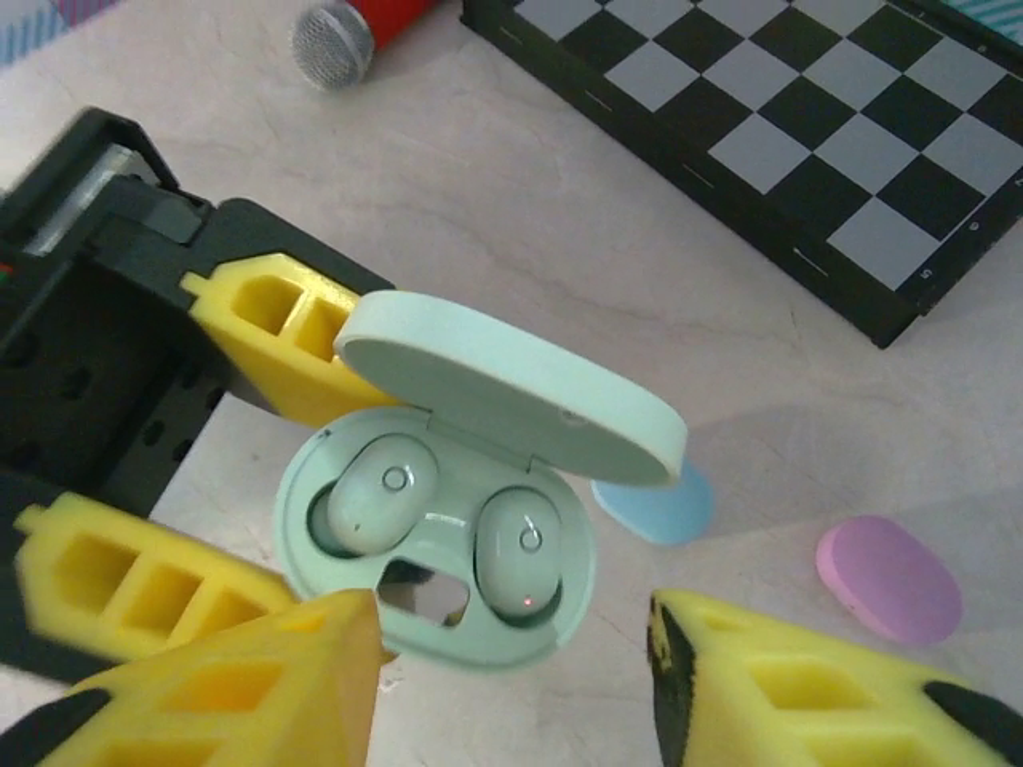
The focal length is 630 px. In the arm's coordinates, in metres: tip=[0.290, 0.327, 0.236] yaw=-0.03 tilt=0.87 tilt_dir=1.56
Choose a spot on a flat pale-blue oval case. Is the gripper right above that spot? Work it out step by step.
Flat pale-blue oval case: pixel (656, 508)
Going straight down, the gripper lands at: (516, 627)
Offset right in the image: about 0.062 m
Offset up in the image: about 0.059 m
Image right, in the arm's axes = (cos(yaw), sin(yaw)) = (cos(-0.03), sin(-0.03)) = (1.000, -0.030)
Image up, in the arm's axes = (-sin(yaw), cos(yaw)) = (0.030, 1.000)
Move = offset right * image right + offset up * image up = 0.062 * (1.000, -0.030) + 0.059 * (0.030, 1.000) = (0.064, 0.057) m
New position = tip + move = (0.290, 0.327) + (0.064, 0.057) = (0.354, 0.384) m
Length of the move = sqrt(0.064^2 + 0.057^2) = 0.086 m
Lined up (within 0.02 m)? 0.086 >= 0.02, so no
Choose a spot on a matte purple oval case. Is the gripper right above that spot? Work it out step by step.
Matte purple oval case: pixel (887, 579)
Going straight down, the gripper lands at: (516, 627)
Offset right in the image: about 0.160 m
Offset up in the image: about 0.025 m
Image right, in the arm's axes = (cos(yaw), sin(yaw)) = (cos(-0.03), sin(-0.03)) = (1.000, -0.030)
Image up, in the arm's axes = (-sin(yaw), cos(yaw)) = (0.030, 1.000)
Move = offset right * image right + offset up * image up = 0.160 * (1.000, -0.030) + 0.025 * (0.030, 1.000) = (0.161, 0.020) m
New position = tip + move = (0.290, 0.327) + (0.161, 0.020) = (0.451, 0.347) m
Length of the move = sqrt(0.161^2 + 0.020^2) = 0.162 m
Lined up (within 0.02 m)? 0.162 >= 0.02, so no
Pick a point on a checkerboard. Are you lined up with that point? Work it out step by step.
Checkerboard: pixel (800, 144)
Going straight down, the gripper lands at: (516, 627)
Offset right in the image: about 0.158 m
Offset up in the image: about 0.252 m
Image right, in the arm's axes = (cos(yaw), sin(yaw)) = (cos(-0.03), sin(-0.03)) = (1.000, -0.030)
Image up, in the arm's axes = (-sin(yaw), cos(yaw)) = (0.030, 1.000)
Move = offset right * image right + offset up * image up = 0.158 * (1.000, -0.030) + 0.252 * (0.030, 1.000) = (0.166, 0.247) m
New position = tip + move = (0.290, 0.327) + (0.166, 0.247) = (0.456, 0.574) m
Length of the move = sqrt(0.166^2 + 0.247^2) = 0.298 m
Lined up (within 0.02 m)? 0.298 >= 0.02, so no
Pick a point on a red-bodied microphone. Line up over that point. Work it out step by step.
Red-bodied microphone: pixel (336, 40)
Going straight down, the gripper lands at: (516, 627)
Offset right in the image: about -0.109 m
Offset up in the image: about 0.351 m
Image right, in the arm's axes = (cos(yaw), sin(yaw)) = (cos(-0.03), sin(-0.03)) = (1.000, -0.030)
Image up, in the arm's axes = (-sin(yaw), cos(yaw)) = (0.030, 1.000)
Move = offset right * image right + offset up * image up = -0.109 * (1.000, -0.030) + 0.351 * (0.030, 1.000) = (-0.098, 0.354) m
New position = tip + move = (0.290, 0.327) + (-0.098, 0.354) = (0.192, 0.681) m
Length of the move = sqrt((-0.098)^2 + 0.354^2) = 0.367 m
Lined up before moving (within 0.02 m)? 0.367 >= 0.02, so no
